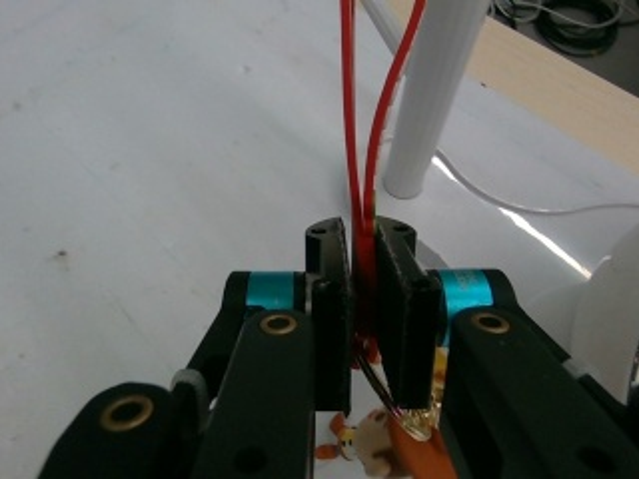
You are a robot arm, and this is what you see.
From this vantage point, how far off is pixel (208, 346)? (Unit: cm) Approx. 8 centimeters.
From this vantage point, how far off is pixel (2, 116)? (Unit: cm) Approx. 26 centimeters.
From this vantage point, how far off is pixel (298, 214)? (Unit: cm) Approx. 23 centimeters.
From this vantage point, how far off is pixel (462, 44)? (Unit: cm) Approx. 14 centimeters.
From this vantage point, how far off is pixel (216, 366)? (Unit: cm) Approx. 7 centimeters.
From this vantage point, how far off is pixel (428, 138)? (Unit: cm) Approx. 18 centimeters.
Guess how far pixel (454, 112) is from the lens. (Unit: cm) Approx. 26 centimeters.
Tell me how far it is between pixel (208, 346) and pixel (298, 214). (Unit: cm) Approx. 16 centimeters.
